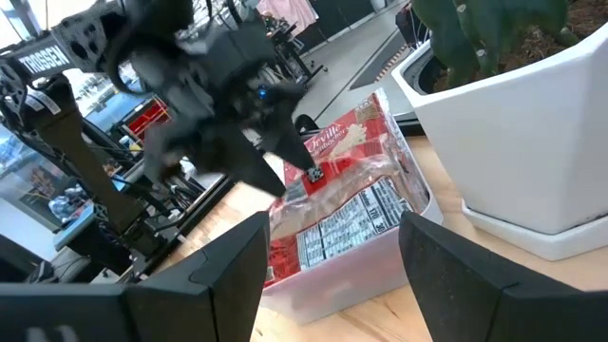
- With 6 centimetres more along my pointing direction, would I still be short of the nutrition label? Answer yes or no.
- yes
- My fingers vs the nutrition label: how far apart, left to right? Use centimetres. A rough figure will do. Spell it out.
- four centimetres to the right
